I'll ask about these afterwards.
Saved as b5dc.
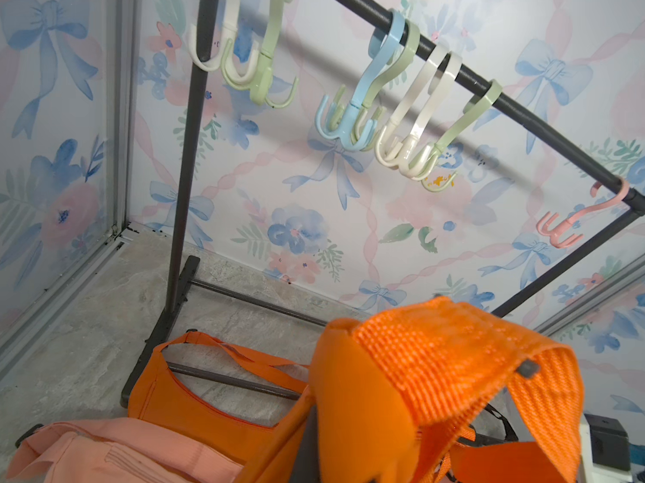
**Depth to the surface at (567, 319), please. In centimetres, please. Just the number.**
81.6

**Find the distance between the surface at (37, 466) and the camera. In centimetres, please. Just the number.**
35.5

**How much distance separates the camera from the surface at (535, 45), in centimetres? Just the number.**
49.1

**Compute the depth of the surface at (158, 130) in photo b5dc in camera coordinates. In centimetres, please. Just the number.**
60.0

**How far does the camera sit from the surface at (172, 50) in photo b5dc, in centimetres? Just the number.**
51.8

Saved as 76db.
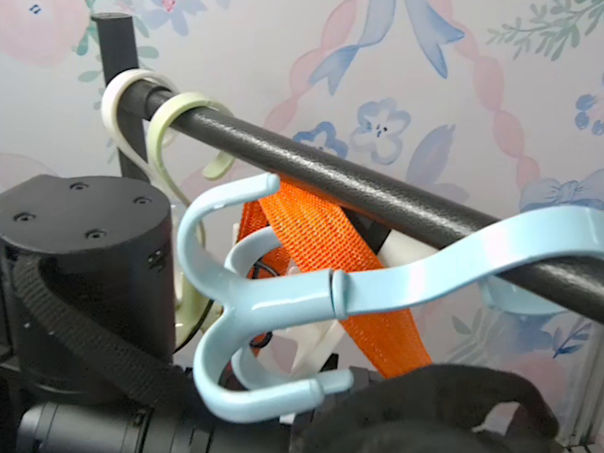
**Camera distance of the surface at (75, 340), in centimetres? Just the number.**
17.8

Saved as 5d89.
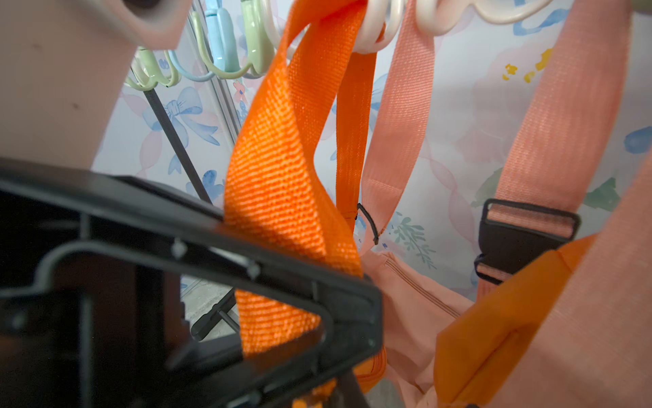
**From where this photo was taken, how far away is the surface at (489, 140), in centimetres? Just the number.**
31.8

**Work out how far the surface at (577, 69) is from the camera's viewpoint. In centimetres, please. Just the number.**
10.3

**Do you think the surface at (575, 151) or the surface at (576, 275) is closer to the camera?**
surface at (576, 275)

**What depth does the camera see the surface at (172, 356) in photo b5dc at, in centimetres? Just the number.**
53.4

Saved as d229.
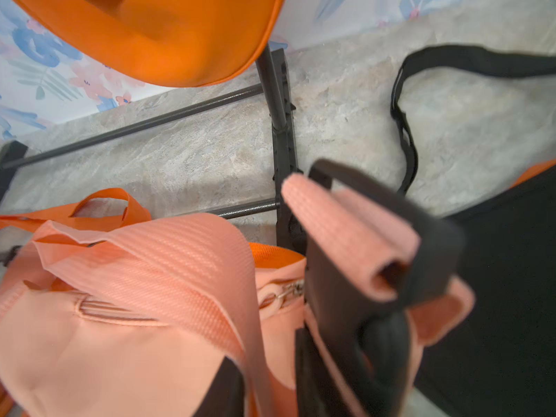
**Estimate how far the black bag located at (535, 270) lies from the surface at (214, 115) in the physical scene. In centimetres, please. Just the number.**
40.8

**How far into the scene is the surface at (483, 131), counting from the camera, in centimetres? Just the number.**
25.1

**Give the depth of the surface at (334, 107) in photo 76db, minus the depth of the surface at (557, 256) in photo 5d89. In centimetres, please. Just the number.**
44.9

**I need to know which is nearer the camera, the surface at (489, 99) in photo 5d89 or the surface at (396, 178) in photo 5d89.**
surface at (396, 178) in photo 5d89

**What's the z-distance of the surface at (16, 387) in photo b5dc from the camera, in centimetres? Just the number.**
42.0

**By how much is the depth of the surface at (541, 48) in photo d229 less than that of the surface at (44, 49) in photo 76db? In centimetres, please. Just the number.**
24.7

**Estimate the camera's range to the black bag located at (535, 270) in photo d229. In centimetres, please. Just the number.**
17.5

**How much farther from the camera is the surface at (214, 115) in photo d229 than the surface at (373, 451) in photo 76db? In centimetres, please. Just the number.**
26.9

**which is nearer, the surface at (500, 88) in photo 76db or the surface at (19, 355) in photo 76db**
surface at (19, 355) in photo 76db

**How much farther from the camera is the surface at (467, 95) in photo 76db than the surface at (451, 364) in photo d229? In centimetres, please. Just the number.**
42.7

